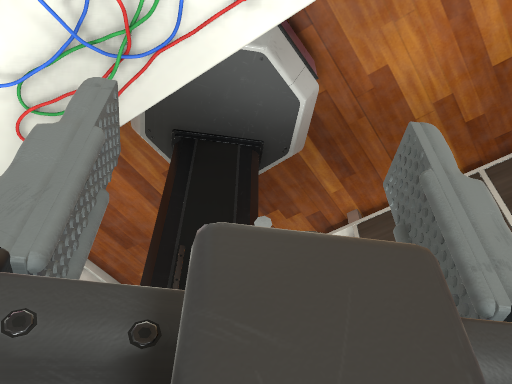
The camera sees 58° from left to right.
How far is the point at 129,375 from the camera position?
0.204 feet

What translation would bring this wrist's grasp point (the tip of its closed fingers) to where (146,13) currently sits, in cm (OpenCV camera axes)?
(-11.3, -16.3, 31.0)

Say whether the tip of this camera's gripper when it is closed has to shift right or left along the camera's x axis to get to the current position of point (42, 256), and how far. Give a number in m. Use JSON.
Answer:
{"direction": "left", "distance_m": 0.043}

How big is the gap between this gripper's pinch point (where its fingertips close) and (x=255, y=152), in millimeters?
1087

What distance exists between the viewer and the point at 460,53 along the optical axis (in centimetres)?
134.5

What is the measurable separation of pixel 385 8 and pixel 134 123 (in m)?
0.760

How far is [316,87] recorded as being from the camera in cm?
120.2

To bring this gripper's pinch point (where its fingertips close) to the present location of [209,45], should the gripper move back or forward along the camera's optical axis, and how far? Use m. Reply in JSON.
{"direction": "forward", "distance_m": 0.331}

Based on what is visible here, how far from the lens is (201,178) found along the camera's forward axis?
43.36 inches

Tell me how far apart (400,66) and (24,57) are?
1.133 meters

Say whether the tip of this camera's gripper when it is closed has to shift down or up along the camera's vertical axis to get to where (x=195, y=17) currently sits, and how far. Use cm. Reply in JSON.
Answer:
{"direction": "up", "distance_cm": 15.9}

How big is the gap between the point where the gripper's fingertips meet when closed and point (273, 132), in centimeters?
108.3

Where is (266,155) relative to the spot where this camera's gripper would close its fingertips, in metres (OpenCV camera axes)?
(0.027, -0.083, 1.122)

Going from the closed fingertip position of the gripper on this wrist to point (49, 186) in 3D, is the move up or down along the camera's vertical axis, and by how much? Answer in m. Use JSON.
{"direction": "down", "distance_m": 0.018}

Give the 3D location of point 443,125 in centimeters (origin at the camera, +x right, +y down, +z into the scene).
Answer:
(61.5, -21.8, 150.3)

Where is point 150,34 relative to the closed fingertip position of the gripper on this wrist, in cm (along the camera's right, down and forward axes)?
(-11.2, -14.6, 32.4)

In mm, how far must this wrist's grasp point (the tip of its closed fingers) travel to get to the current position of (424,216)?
59

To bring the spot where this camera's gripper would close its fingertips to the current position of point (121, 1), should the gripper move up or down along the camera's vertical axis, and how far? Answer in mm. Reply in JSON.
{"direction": "up", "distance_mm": 162}

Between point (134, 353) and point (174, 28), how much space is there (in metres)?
0.457

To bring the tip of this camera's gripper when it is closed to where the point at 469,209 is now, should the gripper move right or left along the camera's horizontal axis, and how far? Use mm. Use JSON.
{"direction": "right", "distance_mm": 53}
